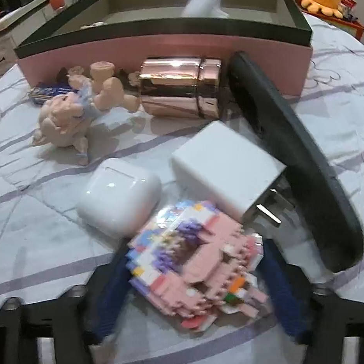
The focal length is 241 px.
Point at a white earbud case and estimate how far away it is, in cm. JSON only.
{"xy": [120, 195], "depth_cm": 11.6}
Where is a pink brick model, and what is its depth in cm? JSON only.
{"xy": [202, 267], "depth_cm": 9.0}
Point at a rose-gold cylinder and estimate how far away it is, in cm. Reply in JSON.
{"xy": [182, 88], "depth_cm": 14.1}
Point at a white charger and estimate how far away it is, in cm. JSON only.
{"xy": [229, 170], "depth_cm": 11.7}
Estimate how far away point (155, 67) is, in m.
0.141
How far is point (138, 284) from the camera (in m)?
0.095
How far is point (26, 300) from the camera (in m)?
0.099
